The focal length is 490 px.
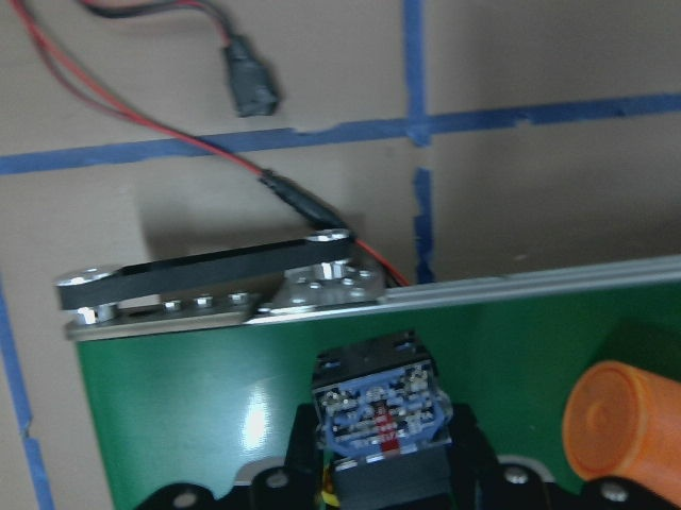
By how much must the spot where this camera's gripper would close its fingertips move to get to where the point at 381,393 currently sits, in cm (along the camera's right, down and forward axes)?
(-0.2, -1.8, -1.9)

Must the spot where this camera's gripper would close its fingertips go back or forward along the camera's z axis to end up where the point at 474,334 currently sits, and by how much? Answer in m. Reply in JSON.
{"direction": "forward", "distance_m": 0.039}

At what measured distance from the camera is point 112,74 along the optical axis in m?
0.250

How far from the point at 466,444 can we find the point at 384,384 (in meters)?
0.027

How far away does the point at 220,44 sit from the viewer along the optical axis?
0.806ft

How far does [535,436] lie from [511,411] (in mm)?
16

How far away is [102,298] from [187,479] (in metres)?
0.088

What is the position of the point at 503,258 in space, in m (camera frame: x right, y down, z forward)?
(0.086, 0.001, 0.265)

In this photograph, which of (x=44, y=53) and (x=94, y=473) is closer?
(x=44, y=53)

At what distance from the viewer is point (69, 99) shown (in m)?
0.253

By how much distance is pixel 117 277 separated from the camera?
0.204m

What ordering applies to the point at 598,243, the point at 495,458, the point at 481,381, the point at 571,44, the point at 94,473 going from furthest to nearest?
the point at 94,473 → the point at 598,243 → the point at 571,44 → the point at 481,381 → the point at 495,458

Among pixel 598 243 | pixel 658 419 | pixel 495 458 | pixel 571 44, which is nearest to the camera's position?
pixel 495 458

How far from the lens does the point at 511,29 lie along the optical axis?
24.1cm

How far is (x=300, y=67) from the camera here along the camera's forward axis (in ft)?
0.811

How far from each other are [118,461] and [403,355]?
14.8 centimetres

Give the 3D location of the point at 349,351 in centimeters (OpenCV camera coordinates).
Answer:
(0.2, 3.0, 15.9)

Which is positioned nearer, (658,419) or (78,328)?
(658,419)

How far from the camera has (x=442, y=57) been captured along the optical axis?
0.803 ft

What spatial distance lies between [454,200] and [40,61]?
0.223m

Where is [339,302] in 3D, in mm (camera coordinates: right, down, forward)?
(-1, 19, 206)

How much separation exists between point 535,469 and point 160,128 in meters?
0.228

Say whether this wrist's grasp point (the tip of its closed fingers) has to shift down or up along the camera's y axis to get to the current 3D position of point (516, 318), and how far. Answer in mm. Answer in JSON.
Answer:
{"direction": "up", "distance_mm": 33}

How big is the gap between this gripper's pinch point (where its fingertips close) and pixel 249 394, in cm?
7.0

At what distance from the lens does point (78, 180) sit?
262 millimetres

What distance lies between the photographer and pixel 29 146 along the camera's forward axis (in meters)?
0.259

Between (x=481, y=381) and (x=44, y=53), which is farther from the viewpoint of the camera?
(x=44, y=53)
